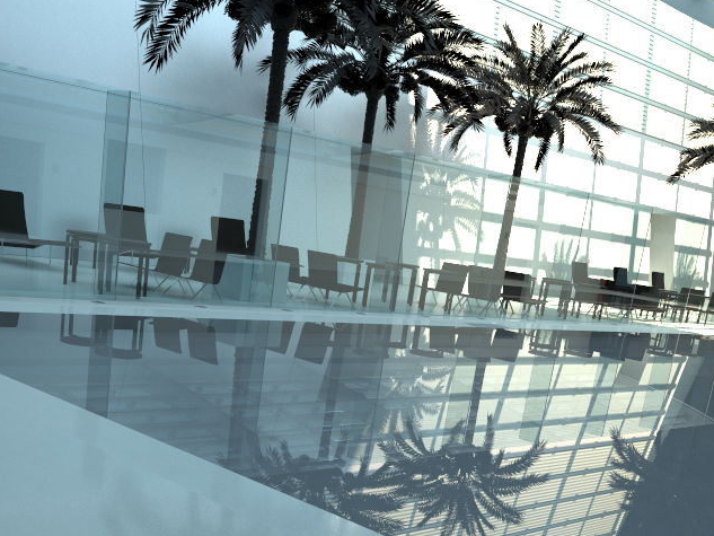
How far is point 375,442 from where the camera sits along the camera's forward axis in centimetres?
704

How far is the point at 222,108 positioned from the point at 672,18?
22.3 meters

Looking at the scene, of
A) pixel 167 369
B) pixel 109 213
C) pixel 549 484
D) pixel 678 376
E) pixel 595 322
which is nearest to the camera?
pixel 549 484

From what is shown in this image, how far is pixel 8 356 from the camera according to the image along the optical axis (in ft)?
27.7

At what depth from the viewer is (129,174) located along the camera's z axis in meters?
13.4

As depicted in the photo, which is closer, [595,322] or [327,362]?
[327,362]

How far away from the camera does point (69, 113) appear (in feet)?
41.7

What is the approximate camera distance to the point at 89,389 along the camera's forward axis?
7.49m

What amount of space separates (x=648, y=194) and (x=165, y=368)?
31071 millimetres

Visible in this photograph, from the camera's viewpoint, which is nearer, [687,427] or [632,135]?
[687,427]

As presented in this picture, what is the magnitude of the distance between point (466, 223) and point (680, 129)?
23400 millimetres

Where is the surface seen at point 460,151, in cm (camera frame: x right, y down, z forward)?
(287, -310, 2924)

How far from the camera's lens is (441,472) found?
6423 mm

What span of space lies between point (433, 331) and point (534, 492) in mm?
9754

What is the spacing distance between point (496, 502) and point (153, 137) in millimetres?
9103

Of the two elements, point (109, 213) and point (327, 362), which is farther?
point (109, 213)

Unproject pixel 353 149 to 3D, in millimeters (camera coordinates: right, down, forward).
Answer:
(-65, -1790, 16402)

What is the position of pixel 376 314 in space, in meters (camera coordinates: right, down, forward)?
(0.33, 0.78, 17.03)

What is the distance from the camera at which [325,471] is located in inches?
237

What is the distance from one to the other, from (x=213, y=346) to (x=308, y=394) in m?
2.39

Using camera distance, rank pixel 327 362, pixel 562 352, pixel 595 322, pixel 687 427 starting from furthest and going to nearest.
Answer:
1. pixel 595 322
2. pixel 562 352
3. pixel 327 362
4. pixel 687 427

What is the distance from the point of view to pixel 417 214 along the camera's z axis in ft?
58.3

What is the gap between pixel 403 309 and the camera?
17.8 m
